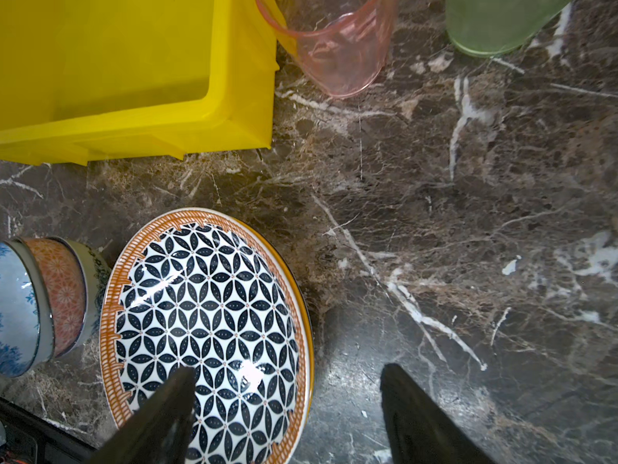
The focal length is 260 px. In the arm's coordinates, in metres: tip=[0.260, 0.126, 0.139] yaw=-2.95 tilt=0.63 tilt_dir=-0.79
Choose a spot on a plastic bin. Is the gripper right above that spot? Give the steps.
Plastic bin: pixel (78, 81)
Going straight down, the gripper lands at: (345, 302)
Error right in the image ≈ -0.340 m
Error up in the image ≈ 0.243 m
Image right, in the arm's axes = (cos(yaw), sin(yaw)) = (cos(-2.95), sin(-2.95)) = (-0.982, -0.190)
Image up, in the arm's axes = (-sin(yaw), cos(yaw)) = (0.190, -0.982)
Move = error right * image right + error up * image up = -0.340 * (-0.982, -0.190) + 0.243 * (0.190, -0.982) = (0.380, -0.174) m
Goal = tip + move = (0.260, 0.126) + (0.380, -0.174) = (0.640, -0.048) m
Length of the move = sqrt(0.380^2 + (-0.174)^2) = 0.418 m
Lined up (within 0.02 m)? 0.418 >= 0.02, so no
